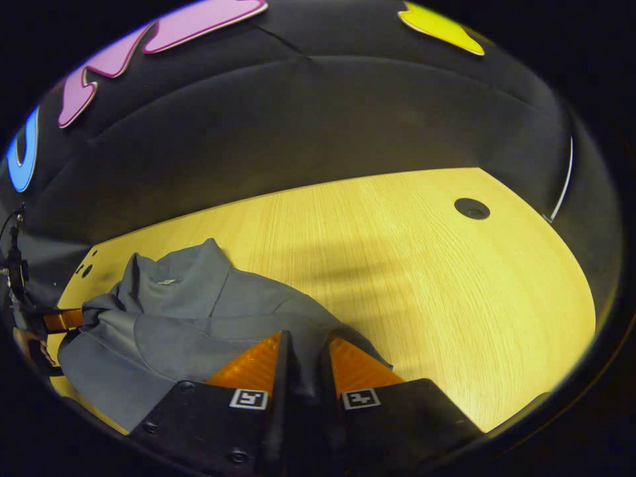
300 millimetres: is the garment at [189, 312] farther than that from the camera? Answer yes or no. No
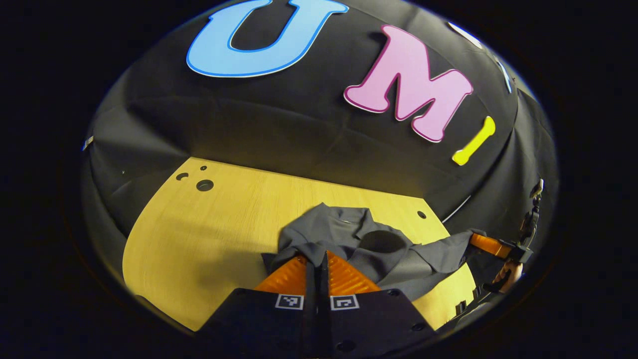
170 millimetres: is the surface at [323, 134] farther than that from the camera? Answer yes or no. Yes
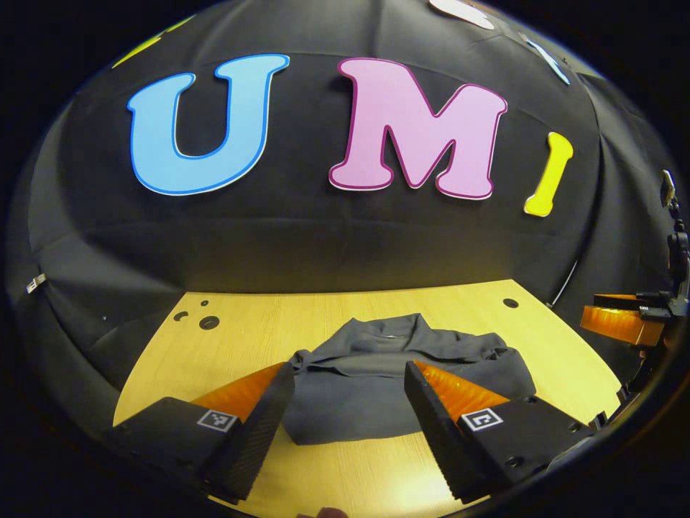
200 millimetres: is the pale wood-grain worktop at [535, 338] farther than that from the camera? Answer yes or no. Yes
